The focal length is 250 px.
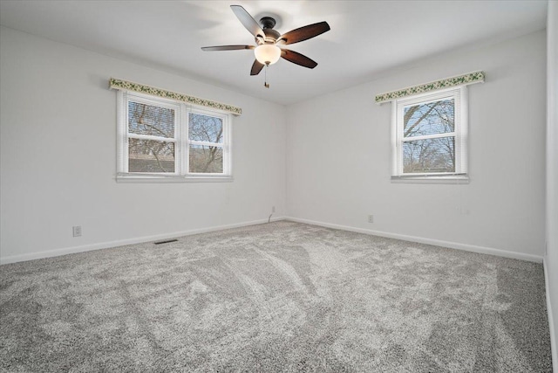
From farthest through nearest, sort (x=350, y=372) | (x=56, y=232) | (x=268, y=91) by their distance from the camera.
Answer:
1. (x=268, y=91)
2. (x=56, y=232)
3. (x=350, y=372)

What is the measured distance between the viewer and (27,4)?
2324mm

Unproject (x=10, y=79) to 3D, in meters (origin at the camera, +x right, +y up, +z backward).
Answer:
(-2.91, 1.15, -2.68)

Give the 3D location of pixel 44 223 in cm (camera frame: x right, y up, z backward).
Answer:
(-272, -43, -287)

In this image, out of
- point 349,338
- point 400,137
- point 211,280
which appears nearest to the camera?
point 349,338

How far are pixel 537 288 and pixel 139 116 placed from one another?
4776 millimetres

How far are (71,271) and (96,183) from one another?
1.22 m

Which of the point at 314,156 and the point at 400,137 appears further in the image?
the point at 314,156

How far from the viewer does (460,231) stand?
3182 millimetres

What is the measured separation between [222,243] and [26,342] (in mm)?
2211

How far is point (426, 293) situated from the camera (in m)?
1.95

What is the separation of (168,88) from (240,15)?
224 centimetres

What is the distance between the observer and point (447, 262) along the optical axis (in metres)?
2.66

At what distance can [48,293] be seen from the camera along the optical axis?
1.94 metres

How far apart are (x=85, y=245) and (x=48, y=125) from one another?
1.49 meters

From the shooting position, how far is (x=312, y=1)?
2.26 meters

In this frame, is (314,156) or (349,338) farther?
(314,156)

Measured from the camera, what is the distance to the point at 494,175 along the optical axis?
2.93 meters

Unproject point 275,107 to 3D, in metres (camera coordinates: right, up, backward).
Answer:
(-0.07, 1.73, -5.39)

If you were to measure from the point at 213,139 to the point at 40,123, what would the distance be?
2233 millimetres

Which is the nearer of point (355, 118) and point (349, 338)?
point (349, 338)

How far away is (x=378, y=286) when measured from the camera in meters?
2.07

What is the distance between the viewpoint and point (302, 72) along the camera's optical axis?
3.77 metres
